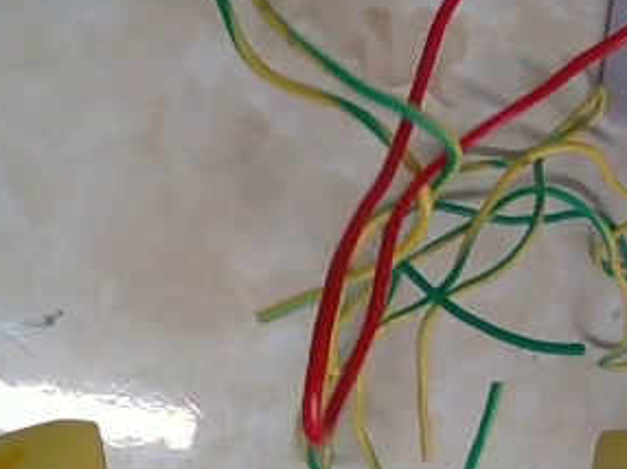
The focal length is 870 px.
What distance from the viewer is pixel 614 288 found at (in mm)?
339

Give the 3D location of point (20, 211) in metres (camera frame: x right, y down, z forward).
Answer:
(-0.070, -0.006, 0.208)

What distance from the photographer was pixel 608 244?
32.2 cm

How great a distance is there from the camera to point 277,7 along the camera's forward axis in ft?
0.736

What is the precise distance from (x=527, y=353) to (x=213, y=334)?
0.132m

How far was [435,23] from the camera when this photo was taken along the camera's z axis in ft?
0.824

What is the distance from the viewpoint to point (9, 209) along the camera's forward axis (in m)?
0.206

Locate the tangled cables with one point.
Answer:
(454,244)

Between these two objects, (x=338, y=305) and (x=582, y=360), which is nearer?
(x=338, y=305)

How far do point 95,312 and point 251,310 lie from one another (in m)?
0.046

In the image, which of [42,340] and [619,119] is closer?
[42,340]

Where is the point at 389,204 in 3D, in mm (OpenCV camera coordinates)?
(23, -9, 264)

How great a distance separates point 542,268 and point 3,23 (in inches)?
8.01

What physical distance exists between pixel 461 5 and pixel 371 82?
38mm

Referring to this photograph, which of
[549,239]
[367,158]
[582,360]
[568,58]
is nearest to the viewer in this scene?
[367,158]

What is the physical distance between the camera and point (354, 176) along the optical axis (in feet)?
0.837

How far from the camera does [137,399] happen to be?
242 millimetres

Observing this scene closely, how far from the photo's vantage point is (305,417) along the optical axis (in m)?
0.271
